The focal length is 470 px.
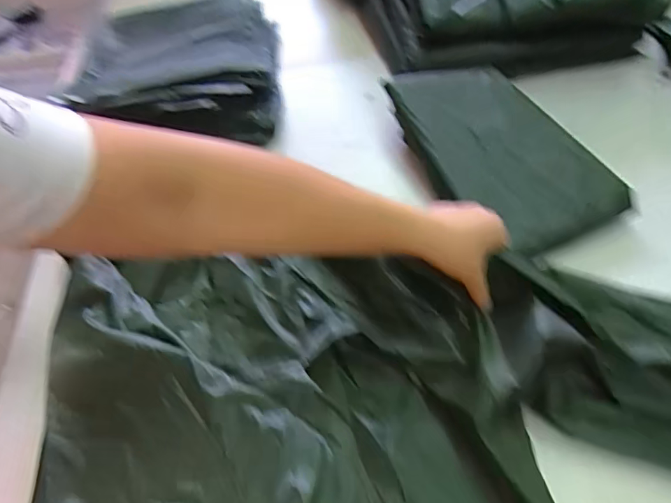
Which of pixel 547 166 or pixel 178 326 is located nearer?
pixel 178 326

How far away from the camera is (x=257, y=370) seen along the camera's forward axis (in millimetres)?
459

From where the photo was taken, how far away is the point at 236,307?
1.638ft

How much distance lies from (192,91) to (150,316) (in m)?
0.32

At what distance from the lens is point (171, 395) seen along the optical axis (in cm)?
42.1

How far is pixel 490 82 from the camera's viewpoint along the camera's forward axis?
63.2cm

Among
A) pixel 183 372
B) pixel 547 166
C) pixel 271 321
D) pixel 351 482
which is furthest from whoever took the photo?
pixel 547 166

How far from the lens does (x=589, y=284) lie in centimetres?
44.2

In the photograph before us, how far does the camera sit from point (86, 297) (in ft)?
1.55

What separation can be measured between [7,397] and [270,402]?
0.27 m

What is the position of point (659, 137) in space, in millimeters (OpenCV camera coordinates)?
(451, -158, 652)

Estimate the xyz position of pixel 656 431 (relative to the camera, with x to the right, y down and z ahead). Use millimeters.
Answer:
(276, 155, 403)

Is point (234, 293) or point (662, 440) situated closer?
point (662, 440)

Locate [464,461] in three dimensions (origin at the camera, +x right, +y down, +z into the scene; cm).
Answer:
(10.8, 17.7, 39.3)

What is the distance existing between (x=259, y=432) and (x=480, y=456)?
0.617 ft

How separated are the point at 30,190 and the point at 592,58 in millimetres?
797

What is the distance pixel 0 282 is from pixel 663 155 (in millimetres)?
837

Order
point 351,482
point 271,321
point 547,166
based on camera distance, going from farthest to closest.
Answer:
point 547,166, point 271,321, point 351,482

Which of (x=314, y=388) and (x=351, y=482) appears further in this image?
(x=314, y=388)

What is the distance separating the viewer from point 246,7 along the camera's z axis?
80.2cm

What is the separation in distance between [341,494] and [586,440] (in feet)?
0.71

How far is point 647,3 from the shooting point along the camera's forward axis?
66.3cm

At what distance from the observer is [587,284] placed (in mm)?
443
